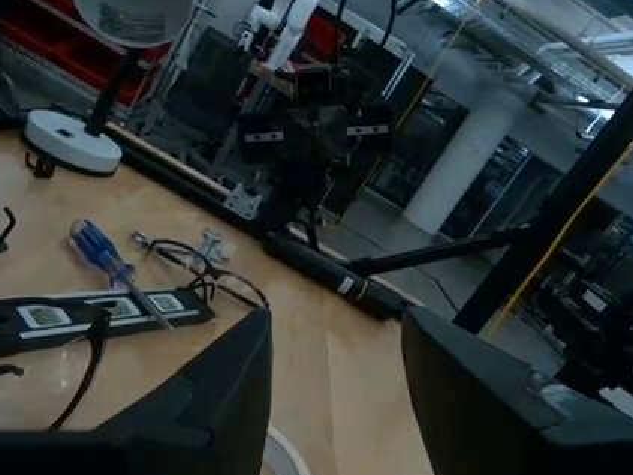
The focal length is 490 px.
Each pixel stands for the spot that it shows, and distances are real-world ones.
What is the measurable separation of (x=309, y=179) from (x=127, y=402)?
473mm

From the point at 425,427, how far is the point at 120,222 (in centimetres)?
52.4

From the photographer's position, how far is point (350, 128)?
588mm

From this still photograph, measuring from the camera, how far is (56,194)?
0.523m

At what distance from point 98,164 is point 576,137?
5.637m

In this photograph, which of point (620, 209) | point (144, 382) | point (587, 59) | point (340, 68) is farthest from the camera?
point (620, 209)

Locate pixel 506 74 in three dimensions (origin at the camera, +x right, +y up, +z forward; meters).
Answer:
(1.988, 1.713, 5.196)

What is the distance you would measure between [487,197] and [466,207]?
24.7 cm

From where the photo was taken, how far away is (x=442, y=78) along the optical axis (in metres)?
5.206

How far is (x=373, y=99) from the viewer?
658mm

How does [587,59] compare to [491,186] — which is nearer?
[587,59]

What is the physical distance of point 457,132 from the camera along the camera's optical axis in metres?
5.322

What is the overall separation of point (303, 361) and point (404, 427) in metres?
0.127

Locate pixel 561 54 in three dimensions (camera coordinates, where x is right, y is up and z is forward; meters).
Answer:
(2.368, 1.766, 4.805)

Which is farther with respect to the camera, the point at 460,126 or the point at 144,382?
the point at 460,126

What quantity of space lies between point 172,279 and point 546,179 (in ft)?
18.204

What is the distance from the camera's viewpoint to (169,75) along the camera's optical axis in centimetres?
351.7

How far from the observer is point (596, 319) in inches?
33.53

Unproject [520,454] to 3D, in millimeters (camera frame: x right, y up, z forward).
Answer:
(26, -27, 62)

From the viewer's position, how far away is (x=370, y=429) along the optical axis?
0.468 m

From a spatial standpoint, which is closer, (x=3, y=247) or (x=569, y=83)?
(x=3, y=247)

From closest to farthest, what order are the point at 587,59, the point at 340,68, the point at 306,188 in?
the point at 340,68 → the point at 306,188 → the point at 587,59

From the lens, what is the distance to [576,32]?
4.289m
